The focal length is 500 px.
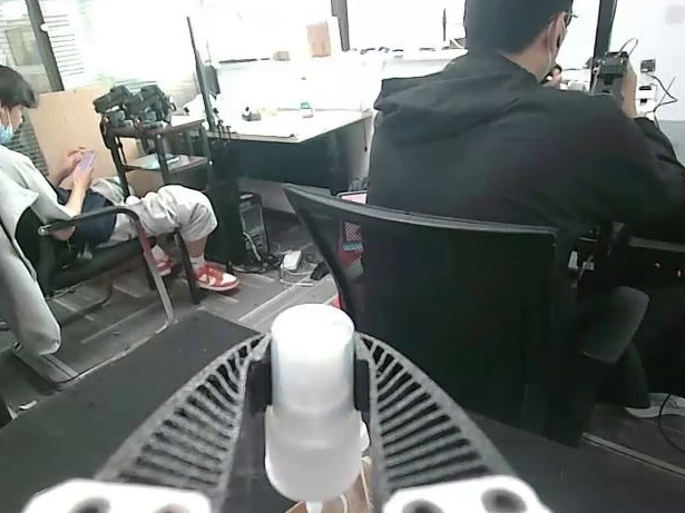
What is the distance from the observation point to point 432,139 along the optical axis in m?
0.745

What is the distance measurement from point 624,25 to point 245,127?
1491 millimetres

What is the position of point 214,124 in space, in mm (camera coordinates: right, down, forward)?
(-568, -588, 2228)

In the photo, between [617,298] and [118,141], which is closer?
[617,298]

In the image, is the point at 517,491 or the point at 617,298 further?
the point at 617,298

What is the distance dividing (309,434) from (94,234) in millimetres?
1824

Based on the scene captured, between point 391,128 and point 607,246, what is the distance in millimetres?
614

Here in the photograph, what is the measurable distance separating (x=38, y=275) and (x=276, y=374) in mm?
1811

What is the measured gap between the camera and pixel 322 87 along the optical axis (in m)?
2.482

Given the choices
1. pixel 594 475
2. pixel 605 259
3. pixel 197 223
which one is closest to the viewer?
pixel 594 475

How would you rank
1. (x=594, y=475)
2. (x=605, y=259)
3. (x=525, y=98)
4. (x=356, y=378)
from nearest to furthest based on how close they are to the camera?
1. (x=356, y=378)
2. (x=594, y=475)
3. (x=525, y=98)
4. (x=605, y=259)

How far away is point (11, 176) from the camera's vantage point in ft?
4.960

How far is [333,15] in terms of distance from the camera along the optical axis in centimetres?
236.0

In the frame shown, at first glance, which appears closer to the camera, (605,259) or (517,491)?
(517,491)

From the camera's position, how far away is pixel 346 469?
0.446 ft

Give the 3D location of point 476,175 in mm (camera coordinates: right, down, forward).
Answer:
(185, -113, 700)

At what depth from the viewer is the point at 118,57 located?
275.7cm

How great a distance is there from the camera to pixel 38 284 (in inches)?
63.62

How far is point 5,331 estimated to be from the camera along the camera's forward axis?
2.033 m

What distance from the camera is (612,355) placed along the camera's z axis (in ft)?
2.571

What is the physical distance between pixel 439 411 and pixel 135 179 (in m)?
2.251

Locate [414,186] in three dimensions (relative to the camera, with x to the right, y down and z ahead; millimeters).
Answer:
(109, -106, 763)

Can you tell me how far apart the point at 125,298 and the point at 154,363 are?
1.677 metres
